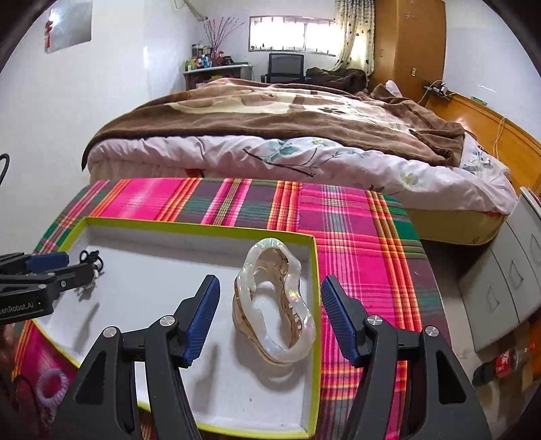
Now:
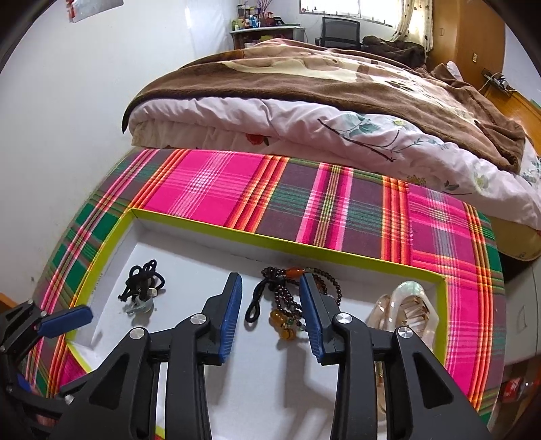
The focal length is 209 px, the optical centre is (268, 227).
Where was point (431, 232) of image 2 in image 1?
[322, 215]
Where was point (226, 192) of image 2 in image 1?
[152, 206]
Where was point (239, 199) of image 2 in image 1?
[161, 209]
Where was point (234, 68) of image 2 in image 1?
[179, 110]
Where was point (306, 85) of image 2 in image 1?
[238, 121]
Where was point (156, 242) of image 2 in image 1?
[101, 243]
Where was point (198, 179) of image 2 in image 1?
[135, 199]
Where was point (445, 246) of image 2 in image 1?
[338, 225]
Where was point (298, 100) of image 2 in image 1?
[227, 134]
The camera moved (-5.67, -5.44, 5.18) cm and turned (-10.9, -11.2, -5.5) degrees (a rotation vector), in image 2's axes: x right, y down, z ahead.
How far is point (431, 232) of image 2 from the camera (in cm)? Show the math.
Same point in image 1: (322, 215)
Lens distortion: too large to triangulate
Depth by eye ≈ 16.6 cm
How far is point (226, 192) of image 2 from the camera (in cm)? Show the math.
Same point in image 1: (152, 206)
Lens distortion: too large to triangulate
Depth by eye ≈ 21.5 cm
